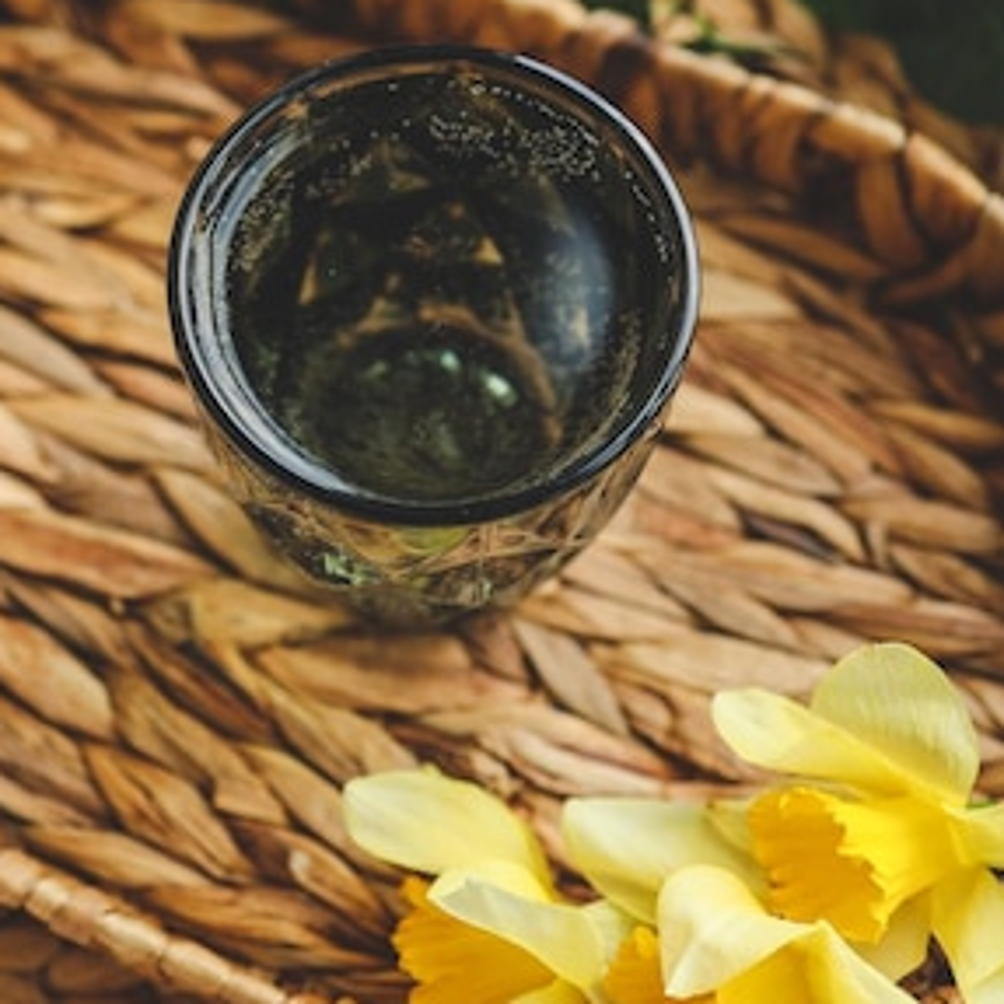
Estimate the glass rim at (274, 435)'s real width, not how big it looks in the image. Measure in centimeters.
8.5 cm

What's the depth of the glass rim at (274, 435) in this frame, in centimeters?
61.4 cm

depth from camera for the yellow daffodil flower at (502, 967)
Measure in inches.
24.6 in

